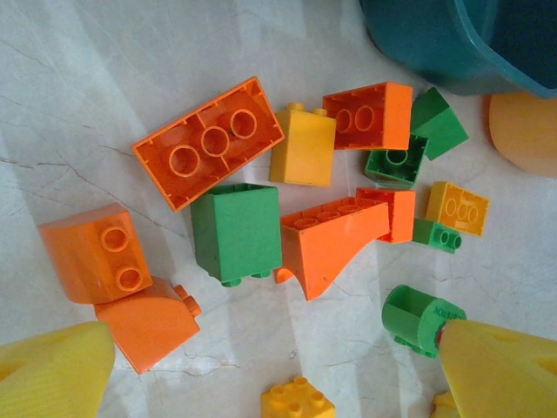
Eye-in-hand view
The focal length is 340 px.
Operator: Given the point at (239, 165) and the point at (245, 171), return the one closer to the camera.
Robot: The point at (239, 165).
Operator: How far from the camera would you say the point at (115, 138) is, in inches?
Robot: 5.8in.
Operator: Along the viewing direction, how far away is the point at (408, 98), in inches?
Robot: 6.7in.
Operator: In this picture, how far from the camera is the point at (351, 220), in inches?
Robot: 7.2in.
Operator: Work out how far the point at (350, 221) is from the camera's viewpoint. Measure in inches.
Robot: 7.2in.
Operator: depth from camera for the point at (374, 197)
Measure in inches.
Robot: 8.4in.
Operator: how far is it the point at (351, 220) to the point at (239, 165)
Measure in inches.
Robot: 2.7in.
